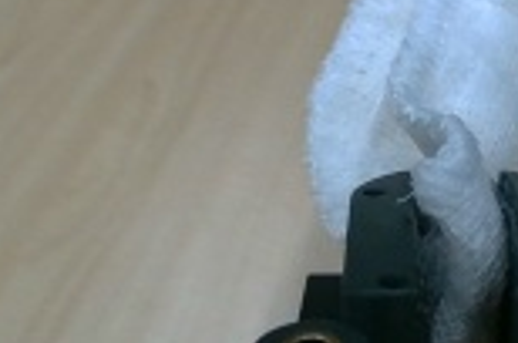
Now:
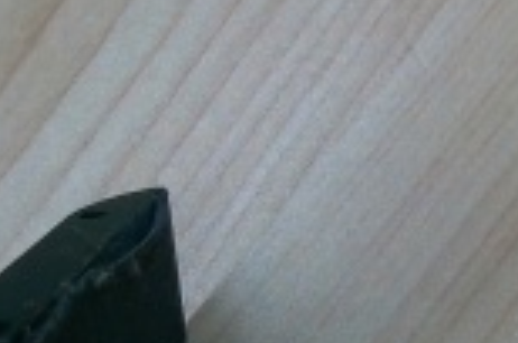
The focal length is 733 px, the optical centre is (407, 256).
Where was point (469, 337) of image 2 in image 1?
out of view
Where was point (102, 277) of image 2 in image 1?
on the gripper
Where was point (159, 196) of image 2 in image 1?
on the gripper
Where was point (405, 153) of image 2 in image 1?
out of view
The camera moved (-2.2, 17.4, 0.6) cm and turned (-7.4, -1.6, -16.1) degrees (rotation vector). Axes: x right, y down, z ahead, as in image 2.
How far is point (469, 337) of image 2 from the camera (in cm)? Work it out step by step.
Match in image 1: out of view, so can't triangulate
Depth ≈ 10.2 cm
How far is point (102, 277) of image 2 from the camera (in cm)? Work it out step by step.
Match in image 1: it moves with the camera, so can't triangulate
Depth ≈ 7.3 cm
